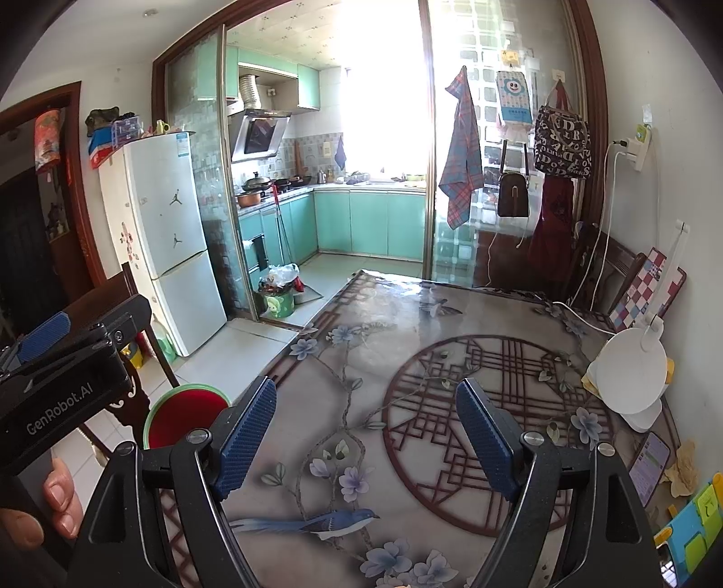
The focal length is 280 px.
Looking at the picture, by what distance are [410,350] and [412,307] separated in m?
0.16

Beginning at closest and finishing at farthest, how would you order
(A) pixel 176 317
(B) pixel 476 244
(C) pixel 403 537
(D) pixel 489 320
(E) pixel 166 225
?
(C) pixel 403 537, (D) pixel 489 320, (B) pixel 476 244, (E) pixel 166 225, (A) pixel 176 317

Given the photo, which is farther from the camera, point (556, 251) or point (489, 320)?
point (556, 251)

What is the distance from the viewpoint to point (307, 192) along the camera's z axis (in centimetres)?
272.0

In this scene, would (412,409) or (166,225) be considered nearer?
(412,409)

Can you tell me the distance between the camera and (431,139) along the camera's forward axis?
3.318 ft

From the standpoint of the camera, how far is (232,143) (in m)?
2.04

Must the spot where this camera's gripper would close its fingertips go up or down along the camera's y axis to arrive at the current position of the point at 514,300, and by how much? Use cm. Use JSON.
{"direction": "up", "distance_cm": 5.2}

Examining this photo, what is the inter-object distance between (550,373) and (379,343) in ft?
1.19

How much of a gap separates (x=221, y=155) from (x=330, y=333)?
5.004 ft

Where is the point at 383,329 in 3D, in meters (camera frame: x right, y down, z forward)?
(0.046, 0.051, 0.611)

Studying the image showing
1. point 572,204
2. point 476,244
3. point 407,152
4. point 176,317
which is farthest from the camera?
point 407,152

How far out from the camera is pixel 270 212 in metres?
2.21

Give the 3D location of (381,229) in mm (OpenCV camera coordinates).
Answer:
(189, -774, 2785)

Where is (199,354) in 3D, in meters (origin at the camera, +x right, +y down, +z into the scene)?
(-1.120, 0.333, 1.655)

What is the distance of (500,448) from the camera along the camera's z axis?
75 mm

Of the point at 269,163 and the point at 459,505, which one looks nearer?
the point at 459,505

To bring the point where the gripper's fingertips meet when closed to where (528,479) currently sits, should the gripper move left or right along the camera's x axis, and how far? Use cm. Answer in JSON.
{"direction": "right", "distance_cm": 4.7}

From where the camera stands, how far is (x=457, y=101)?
845mm

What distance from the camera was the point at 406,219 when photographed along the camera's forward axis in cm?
264.4

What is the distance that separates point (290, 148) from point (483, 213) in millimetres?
2877

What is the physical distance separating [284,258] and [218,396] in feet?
5.57

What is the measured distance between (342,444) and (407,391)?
145 millimetres

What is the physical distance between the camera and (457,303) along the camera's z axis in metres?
0.69

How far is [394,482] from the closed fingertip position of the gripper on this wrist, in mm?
271

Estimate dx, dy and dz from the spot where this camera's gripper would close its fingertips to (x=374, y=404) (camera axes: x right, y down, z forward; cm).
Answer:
(1.9, 12.4, 30.4)

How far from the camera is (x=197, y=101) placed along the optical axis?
126.6cm
